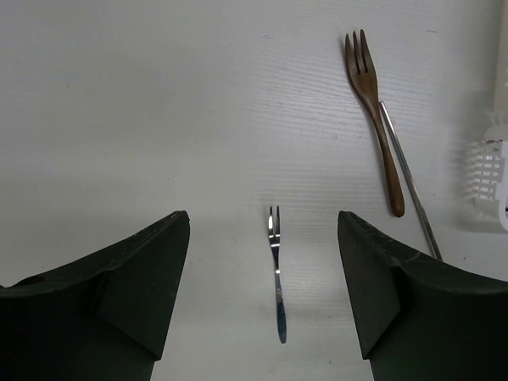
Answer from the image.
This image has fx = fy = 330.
(1) If a level laser beam moves downward across the image from its top, which of the brown fork @ (x=360, y=70) or the small silvery fork @ (x=274, y=227) does it cross first?
Solution: The brown fork
(2) If this camera image were flipped horizontally twice, which side of the brown fork @ (x=360, y=70) would the small silvery fork @ (x=274, y=227) be on: left or right?
Solution: Left
(3) When shrinking the frame from the left edge only, which survives the crop longest, the small silvery fork @ (x=274, y=227) or the brown fork @ (x=360, y=70)?
Solution: The brown fork
